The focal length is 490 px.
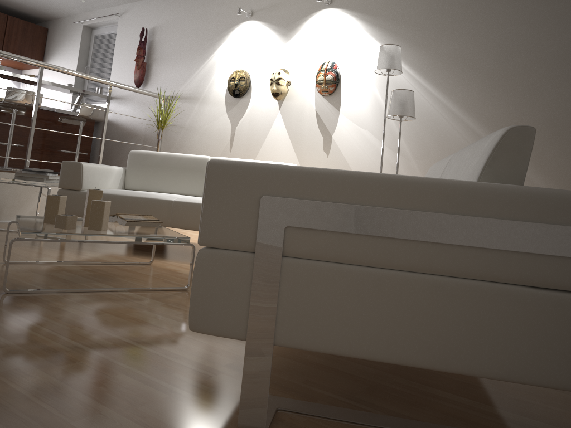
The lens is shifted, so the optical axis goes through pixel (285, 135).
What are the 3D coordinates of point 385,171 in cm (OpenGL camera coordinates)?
(84, -30, -413)

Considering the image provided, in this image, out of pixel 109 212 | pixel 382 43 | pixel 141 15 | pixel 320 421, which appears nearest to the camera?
pixel 320 421

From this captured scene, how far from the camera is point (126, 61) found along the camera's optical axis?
6.41m

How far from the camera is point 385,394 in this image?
4.32 ft

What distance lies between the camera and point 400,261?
103 centimetres

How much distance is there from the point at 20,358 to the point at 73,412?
376 mm

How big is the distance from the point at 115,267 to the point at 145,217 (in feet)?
1.11

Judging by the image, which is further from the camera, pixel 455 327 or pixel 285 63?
pixel 285 63

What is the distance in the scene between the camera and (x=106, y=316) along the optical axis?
179cm

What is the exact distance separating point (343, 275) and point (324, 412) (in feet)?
1.25

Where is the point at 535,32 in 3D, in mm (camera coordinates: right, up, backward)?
(1851, 769, -3614)

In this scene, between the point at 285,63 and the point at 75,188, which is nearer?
the point at 75,188

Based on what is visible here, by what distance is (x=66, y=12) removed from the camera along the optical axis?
23.6ft

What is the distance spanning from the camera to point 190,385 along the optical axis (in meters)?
1.25

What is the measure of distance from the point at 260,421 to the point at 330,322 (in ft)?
0.84

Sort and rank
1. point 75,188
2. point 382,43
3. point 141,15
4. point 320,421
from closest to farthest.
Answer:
point 320,421 < point 75,188 < point 382,43 < point 141,15

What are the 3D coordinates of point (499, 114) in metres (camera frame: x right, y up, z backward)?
(1.61, 0.16, -3.67)

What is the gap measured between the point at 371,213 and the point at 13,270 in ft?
6.92

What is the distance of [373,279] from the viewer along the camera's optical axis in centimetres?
104

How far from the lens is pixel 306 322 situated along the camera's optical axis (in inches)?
41.2

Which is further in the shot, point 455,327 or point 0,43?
point 0,43

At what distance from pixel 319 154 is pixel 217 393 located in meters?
3.37

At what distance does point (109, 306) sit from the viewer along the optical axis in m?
1.92
